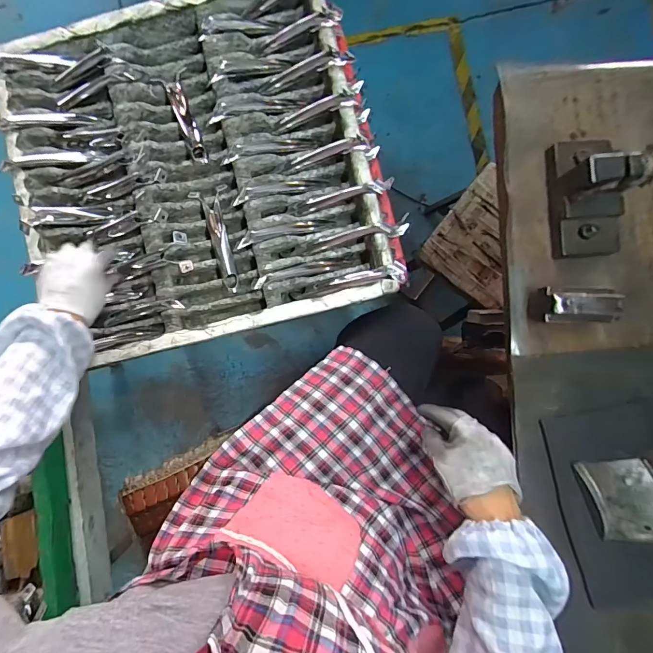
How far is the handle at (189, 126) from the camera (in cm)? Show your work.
Edge pixels: (170, 82), (203, 163)
True size ≈ 14.4 cm
Size in pixels = √((203 - 170)² + (163 - 82)²) = 87 px
Focal length ≈ 390 px
Depth = focal length × true size / size in pixels = 390 × 14.4 / 87 = 64.6 cm
